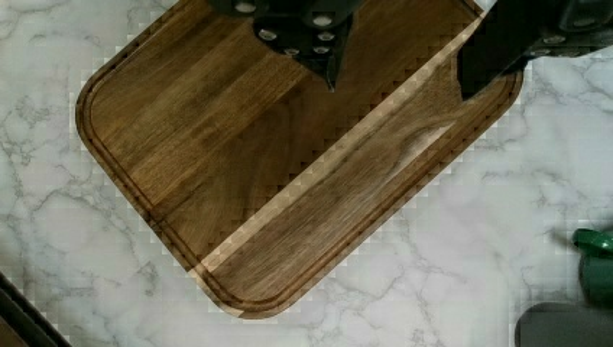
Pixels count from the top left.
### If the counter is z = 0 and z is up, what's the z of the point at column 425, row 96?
Its height is 1.5 cm.

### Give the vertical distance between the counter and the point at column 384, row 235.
It's 0.0 cm up.

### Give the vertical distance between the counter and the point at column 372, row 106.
It's 1.5 cm up.

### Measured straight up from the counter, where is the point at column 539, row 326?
It's 2.4 cm up.

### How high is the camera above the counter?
It's 45.0 cm up.

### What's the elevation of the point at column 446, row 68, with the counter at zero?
Its height is 1.6 cm.

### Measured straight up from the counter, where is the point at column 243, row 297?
It's 1.5 cm up.

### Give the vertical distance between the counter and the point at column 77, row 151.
It's 0.0 cm up.

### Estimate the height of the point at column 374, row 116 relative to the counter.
Its height is 1.5 cm.

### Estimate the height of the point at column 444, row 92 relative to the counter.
Its height is 1.5 cm.

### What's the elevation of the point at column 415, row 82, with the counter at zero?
Its height is 1.6 cm.

